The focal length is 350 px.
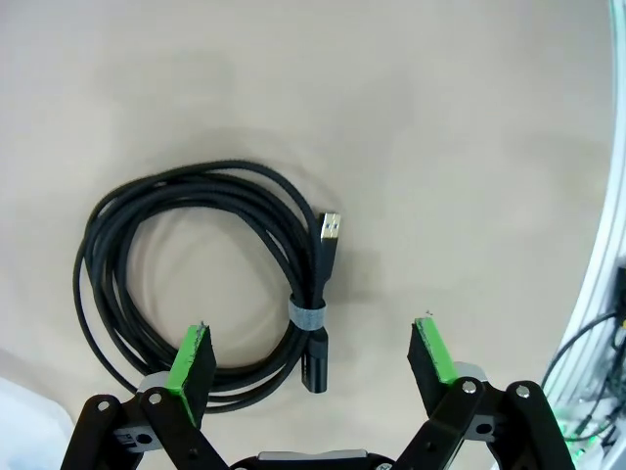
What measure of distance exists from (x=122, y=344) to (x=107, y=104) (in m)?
0.14

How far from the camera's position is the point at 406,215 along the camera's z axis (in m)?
0.18

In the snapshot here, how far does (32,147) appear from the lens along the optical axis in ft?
0.54

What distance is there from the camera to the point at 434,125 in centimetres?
16.9

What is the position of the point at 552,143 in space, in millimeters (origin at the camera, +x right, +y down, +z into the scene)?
(142, -58, 171)

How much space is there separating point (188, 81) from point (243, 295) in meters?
0.12

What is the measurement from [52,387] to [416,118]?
12.35 inches

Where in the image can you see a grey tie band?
(308,314)

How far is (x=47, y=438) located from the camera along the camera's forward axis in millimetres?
174

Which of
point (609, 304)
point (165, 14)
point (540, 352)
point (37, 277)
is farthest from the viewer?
point (609, 304)

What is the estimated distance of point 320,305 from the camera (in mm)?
167

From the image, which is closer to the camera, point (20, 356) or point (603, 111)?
point (603, 111)

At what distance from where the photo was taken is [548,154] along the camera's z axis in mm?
172

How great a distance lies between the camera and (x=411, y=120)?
16.8 cm

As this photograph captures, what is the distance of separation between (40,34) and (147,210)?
0.14 metres

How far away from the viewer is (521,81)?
16.2 cm

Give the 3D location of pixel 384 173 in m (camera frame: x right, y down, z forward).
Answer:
(0.036, -0.034, 0.175)

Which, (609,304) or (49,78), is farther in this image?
(609,304)
